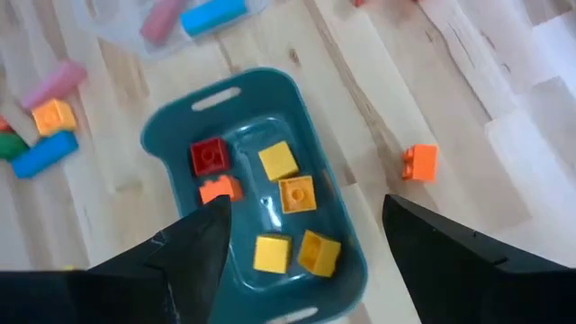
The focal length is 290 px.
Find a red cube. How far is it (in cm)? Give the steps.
Position in the image: (211, 161)
Edges: (192, 160), (227, 152)
Size in the image = √((227 - 192)² + (160 - 152)²) = 36 px
Physical size ≈ 3.6 cm
Depth = focal length × physical size / size in the image = 290 × 3.6 / 36 = 29.0 cm
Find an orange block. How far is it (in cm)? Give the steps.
Position in the image: (420, 156)
Edges: (419, 144), (419, 180)
Size in the image = 180 - 144 = 36 px
Physical size ≈ 3.2 cm
Depth = focal length × physical size / size in the image = 290 × 3.2 / 36 = 25.8 cm
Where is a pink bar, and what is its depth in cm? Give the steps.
Position in the image: (70, 73)
Edges: (33, 108), (78, 64)
Size in the image = √((78 - 33)² + (108 - 64)²) = 63 px
Physical size ≈ 7.5 cm
Depth = focal length × physical size / size in the image = 290 × 7.5 / 63 = 34.5 cm
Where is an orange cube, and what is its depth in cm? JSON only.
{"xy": [52, 115], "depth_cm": 34.0}
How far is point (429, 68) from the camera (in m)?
0.302
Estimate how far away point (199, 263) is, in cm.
7.4
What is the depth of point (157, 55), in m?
0.354
